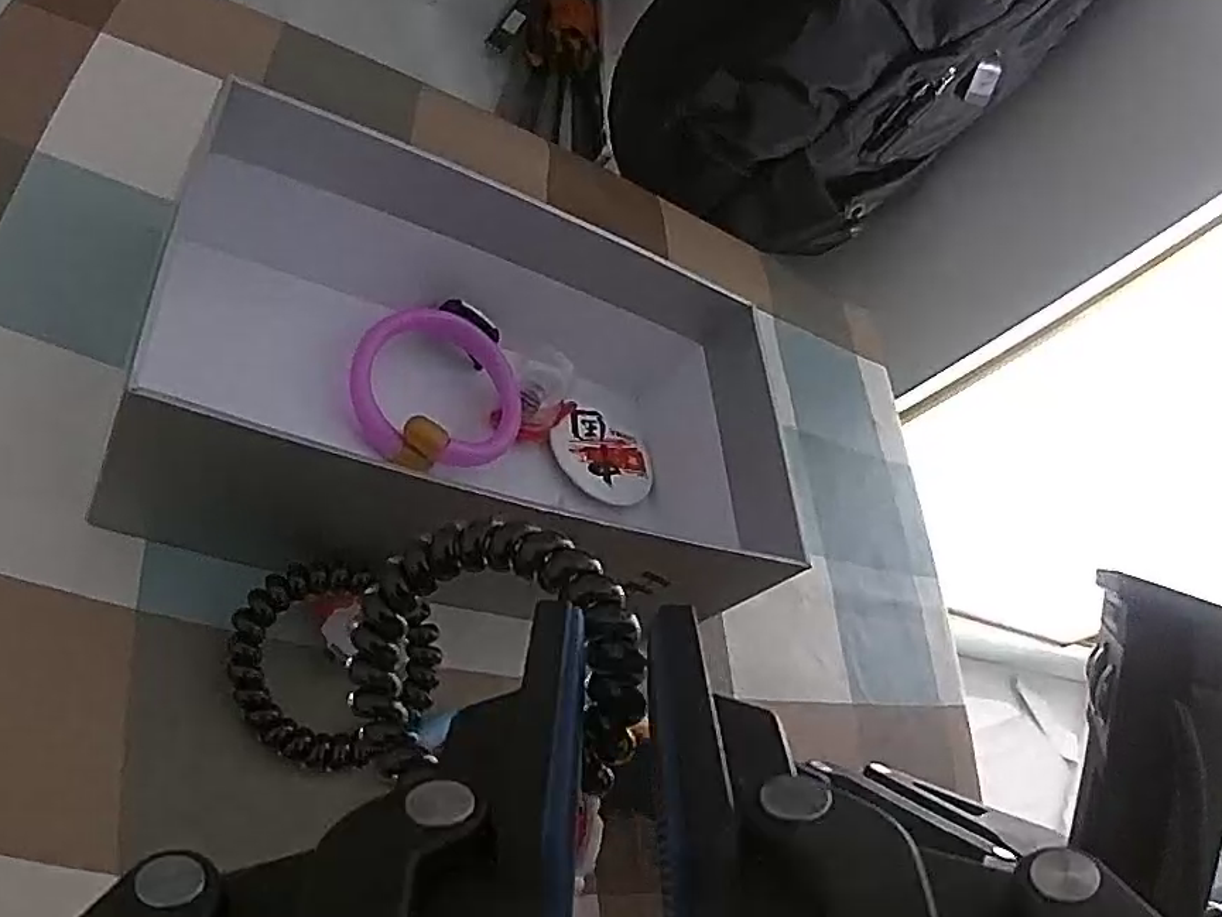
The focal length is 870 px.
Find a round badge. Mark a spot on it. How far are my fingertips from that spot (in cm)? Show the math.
Where the fingertips would meet: at (604, 647), depth ≈ 13.1 cm
Round badge: at (603, 457), depth ≈ 28.5 cm
Forward = object depth − fingertip depth = 28.5 − 13.1 = 15.4 cm
Right of the fingertips ≈ 0.0 cm
Down from the fingertips ≈ -2.3 cm
Distance = √(forward² + right² + down²) = √(15.4² + 0.0² + (-2.3)²) = 15.6 cm
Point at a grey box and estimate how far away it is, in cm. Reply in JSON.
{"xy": [759, 447], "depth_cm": 26.2}
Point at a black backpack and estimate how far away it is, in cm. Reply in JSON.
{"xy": [893, 23], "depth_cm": 47.9}
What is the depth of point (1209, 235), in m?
0.424
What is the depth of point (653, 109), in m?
0.627
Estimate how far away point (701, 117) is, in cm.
58.7
